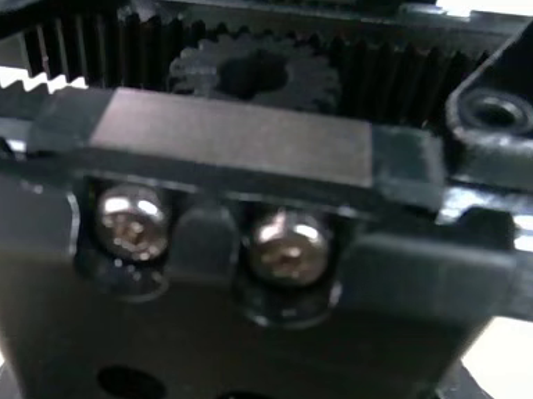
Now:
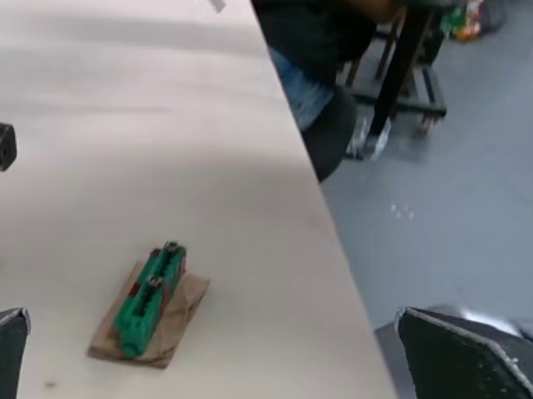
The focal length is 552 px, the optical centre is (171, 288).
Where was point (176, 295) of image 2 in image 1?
out of view
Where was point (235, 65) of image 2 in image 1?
out of view
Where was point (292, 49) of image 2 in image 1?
out of view
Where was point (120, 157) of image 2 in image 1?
hidden
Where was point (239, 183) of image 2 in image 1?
out of view
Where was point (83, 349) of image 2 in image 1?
out of view
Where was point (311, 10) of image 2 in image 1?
out of view
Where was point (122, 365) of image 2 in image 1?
out of view
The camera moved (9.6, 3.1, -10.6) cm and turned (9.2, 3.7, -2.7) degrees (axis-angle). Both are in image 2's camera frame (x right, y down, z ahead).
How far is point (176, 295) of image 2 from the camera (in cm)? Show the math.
Same point in image 1: out of view, so can't triangulate
Depth by eye ≈ 20.7 cm
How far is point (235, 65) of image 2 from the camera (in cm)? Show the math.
Same point in image 1: out of view, so can't triangulate
Depth by eye ≈ 39.5 cm
